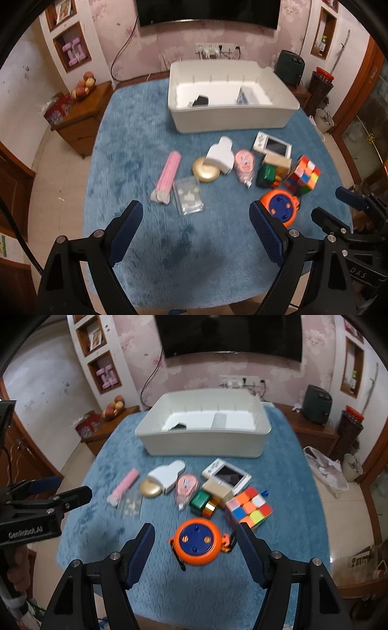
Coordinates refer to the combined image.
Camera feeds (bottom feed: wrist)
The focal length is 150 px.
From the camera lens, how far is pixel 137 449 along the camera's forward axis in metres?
0.415

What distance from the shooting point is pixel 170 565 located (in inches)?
8.90

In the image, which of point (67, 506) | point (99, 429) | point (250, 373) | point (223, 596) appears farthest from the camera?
point (99, 429)

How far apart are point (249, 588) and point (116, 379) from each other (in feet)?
5.060

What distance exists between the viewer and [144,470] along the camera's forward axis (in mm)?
360

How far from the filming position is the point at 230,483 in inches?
10.82

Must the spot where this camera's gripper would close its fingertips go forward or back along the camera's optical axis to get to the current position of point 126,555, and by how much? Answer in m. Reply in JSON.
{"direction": "back", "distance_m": 0.055}

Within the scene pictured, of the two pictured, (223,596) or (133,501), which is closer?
(223,596)

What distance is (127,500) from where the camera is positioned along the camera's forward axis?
0.317 metres

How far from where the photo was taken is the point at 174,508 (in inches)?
11.37

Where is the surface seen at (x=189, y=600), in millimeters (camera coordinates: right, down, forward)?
(-11, 183, 188)

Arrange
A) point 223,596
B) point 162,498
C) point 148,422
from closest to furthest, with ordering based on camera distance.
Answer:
1. point 223,596
2. point 162,498
3. point 148,422

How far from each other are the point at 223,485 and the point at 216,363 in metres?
1.134

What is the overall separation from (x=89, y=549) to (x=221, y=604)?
0.296 m

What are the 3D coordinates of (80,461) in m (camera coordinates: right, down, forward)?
(-1.607, -0.342, 1.609)

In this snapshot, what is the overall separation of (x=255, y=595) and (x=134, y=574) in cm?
20.8

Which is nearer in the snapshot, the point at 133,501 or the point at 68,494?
the point at 68,494

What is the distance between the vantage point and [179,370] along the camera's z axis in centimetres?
94.5

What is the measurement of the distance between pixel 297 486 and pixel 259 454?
114 millimetres

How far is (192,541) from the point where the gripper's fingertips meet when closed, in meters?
0.099

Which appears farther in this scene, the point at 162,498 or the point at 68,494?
the point at 162,498

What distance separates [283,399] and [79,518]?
1.547 metres

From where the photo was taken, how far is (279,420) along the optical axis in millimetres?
405

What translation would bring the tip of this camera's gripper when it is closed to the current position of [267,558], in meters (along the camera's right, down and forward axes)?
(0.039, 0.005, -0.058)

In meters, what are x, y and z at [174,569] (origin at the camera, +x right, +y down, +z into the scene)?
(-0.036, 0.139, 0.223)

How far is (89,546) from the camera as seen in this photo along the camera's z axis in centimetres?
25.9

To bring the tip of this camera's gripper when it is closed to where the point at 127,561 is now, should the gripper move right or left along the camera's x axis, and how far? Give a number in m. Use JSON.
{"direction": "left", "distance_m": 0.040}
